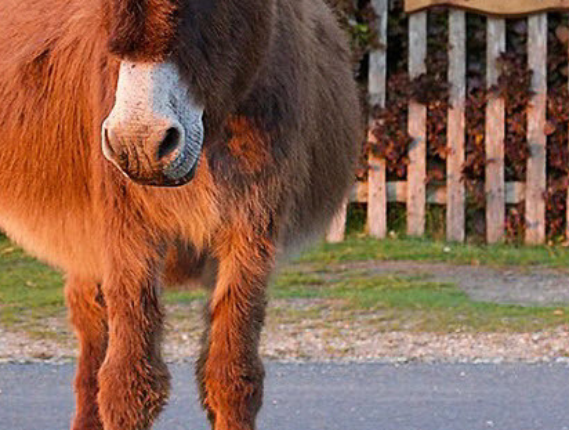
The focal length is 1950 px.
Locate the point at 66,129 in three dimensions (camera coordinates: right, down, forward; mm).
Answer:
(-662, -260, 5910)

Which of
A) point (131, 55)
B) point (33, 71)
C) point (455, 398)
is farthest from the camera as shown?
point (455, 398)

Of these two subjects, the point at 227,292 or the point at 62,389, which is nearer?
the point at 227,292

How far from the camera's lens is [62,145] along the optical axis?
5.98 meters

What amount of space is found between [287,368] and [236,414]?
3.83 metres

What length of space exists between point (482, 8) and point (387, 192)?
141cm

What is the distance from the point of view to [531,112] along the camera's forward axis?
1299 cm

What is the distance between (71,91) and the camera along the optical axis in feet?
19.2

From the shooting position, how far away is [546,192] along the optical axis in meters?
13.1

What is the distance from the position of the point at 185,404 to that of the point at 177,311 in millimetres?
2396

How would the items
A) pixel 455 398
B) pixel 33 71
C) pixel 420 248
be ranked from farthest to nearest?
pixel 420 248 → pixel 455 398 → pixel 33 71

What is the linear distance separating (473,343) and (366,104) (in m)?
3.59

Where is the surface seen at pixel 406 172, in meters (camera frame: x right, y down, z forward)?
(0.83, -0.29, 13.27)

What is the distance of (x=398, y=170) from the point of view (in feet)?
43.6

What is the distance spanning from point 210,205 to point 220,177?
8cm

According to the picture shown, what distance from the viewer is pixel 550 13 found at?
12938mm

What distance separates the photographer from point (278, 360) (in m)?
9.39

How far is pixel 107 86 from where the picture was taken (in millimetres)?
5216

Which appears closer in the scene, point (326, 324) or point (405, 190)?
point (326, 324)

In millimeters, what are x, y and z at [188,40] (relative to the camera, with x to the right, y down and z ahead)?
(-235, -428, 4776)

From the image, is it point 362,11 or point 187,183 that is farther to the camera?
point 362,11

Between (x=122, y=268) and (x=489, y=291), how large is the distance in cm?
639

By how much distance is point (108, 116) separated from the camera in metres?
4.80
